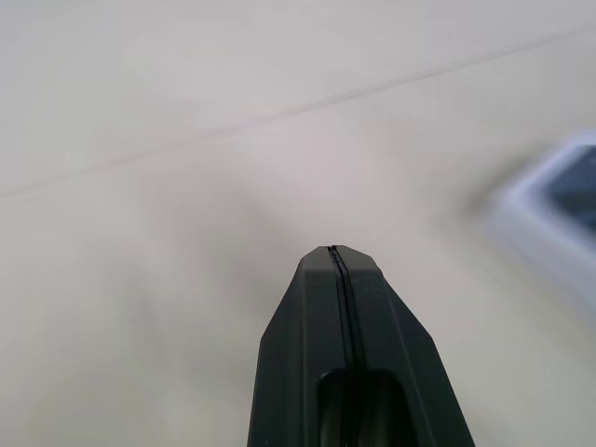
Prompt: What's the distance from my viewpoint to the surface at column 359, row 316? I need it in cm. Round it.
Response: Around 6 cm.

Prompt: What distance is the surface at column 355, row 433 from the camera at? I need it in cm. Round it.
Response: Around 6 cm.

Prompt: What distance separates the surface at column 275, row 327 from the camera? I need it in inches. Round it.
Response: Around 3 in.

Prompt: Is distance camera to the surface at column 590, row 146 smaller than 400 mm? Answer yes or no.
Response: Yes.

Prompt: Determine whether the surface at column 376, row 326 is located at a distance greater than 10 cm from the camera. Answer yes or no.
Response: No.

